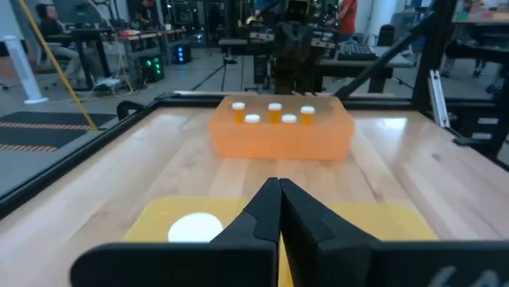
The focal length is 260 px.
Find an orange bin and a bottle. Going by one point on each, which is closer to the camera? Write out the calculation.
Orange bin: at (264, 139), depth ≈ 44.3 cm
Bottle: at (274, 107), depth ≈ 52.6 cm
Compare the depths: 44.3 < 52.6
Closer: orange bin
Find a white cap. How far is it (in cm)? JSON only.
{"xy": [289, 119], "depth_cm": 46.1}
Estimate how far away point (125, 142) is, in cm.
53.3
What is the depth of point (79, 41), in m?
3.617
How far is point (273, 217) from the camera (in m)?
0.071
